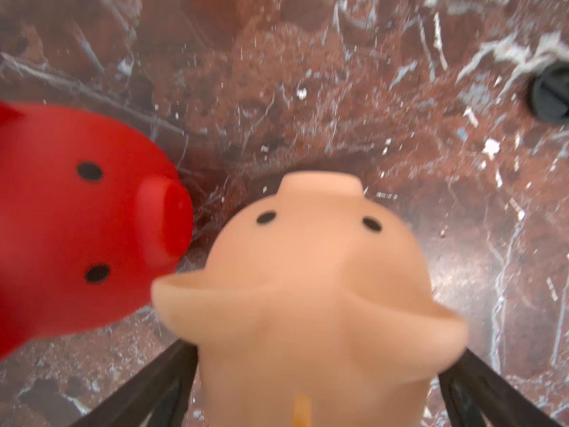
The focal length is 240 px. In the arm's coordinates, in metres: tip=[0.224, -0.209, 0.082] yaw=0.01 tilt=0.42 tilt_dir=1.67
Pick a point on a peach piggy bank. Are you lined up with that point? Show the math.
Peach piggy bank: pixel (312, 316)
Spot straight below the gripper: (314, 348)
Error right in the picture ≈ 0.000 m
Error up in the picture ≈ 0.025 m
Picture right, in the arm's axes = (cos(yaw), sin(yaw)) = (cos(0.01), sin(0.01)) = (1.000, 0.010)
Picture up, in the arm's axes = (-sin(yaw), cos(yaw)) = (-0.010, 1.000)
Move = error right · picture right + error up · picture up = 0.000 · (1.000, 0.010) + 0.025 · (-0.010, 1.000) = (0.000, 0.025) m
New position = tip + move = (0.224, -0.209) + (0.000, 0.025) = (0.224, -0.184) m
Distance to move = √(0.000² + 0.025²) = 0.025 m
Lined up (within 0.02 m)? 0.025 ≥ 0.02, so no
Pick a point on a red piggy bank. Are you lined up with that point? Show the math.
Red piggy bank: pixel (84, 206)
Spot straight below the gripper: (314, 348)
Error right in the picture ≈ -0.083 m
Error up in the picture ≈ 0.053 m
Picture right, in the arm's axes = (cos(yaw), sin(yaw)) = (cos(0.01), sin(0.01)) = (1.000, 0.010)
Picture up, in the arm's axes = (-sin(yaw), cos(yaw)) = (-0.010, 1.000)
Move = error right · picture right + error up · picture up = -0.083 · (1.000, 0.010) + 0.053 · (-0.010, 1.000) = (-0.084, 0.052) m
New position = tip + move = (0.224, -0.209) + (-0.084, 0.052) = (0.140, -0.157) m
Distance to move = √((-0.084)² + 0.052²) = 0.099 m
Lined up (within 0.02 m)? 0.099 ≥ 0.02, so no
